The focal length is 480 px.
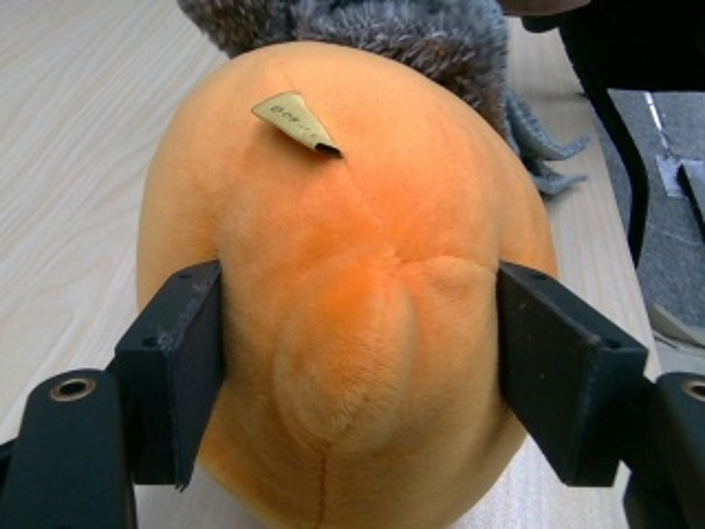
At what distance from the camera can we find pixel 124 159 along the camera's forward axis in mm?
261

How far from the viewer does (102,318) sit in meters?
0.190

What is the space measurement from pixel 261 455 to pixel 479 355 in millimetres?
43

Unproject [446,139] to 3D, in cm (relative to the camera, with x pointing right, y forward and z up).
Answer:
(1.6, 8.6, 2.2)

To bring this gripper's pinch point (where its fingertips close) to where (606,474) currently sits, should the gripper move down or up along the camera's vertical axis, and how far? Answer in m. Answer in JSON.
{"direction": "down", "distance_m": 0.023}

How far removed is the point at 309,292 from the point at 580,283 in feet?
0.550

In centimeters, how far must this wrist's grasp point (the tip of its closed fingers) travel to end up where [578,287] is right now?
13.4

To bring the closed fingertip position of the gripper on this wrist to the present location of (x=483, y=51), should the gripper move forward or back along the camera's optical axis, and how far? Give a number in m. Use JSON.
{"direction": "forward", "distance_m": 0.029}

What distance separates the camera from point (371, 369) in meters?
0.073

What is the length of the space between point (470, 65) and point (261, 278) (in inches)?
3.95

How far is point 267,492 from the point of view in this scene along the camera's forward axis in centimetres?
8.9

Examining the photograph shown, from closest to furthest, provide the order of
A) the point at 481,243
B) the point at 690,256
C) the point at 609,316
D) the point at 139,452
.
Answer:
the point at 139,452, the point at 481,243, the point at 609,316, the point at 690,256

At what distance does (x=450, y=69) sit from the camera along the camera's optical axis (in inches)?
5.66

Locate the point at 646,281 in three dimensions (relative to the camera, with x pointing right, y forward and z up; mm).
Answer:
(621, 1065, -35)

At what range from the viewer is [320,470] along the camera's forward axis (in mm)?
81

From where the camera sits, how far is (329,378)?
7.4 centimetres

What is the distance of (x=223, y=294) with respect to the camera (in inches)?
3.44

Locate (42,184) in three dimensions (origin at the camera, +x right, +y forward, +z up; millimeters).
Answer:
(-169, 246, 44)

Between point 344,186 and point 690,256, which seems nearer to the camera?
point 344,186

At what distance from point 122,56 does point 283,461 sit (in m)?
0.364

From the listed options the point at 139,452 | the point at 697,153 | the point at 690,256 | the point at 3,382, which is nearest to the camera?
the point at 139,452

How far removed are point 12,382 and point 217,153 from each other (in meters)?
0.146

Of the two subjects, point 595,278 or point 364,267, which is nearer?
point 364,267

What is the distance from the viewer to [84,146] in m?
0.269

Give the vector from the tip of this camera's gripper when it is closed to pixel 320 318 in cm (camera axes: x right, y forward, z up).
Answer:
(-0.5, -3.8, -0.1)

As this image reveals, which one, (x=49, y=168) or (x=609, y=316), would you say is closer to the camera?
(x=609, y=316)

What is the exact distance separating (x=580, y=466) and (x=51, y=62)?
414mm
